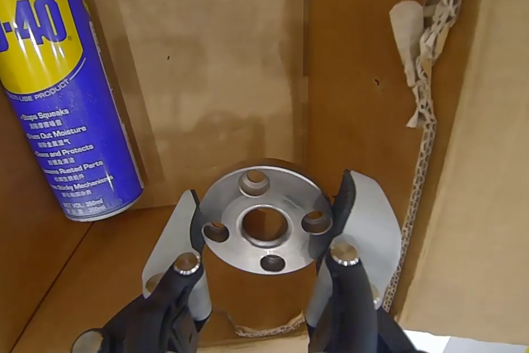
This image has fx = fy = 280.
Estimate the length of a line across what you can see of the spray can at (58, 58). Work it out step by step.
Actual size ≈ 6.2 cm
Edges: (1, 81), (97, 43)
Apparent size = sqrt((97 - 1)^2 + (81 - 43)^2) = 103 px
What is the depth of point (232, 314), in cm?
17.8
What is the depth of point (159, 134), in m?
0.245
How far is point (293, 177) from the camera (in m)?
0.111
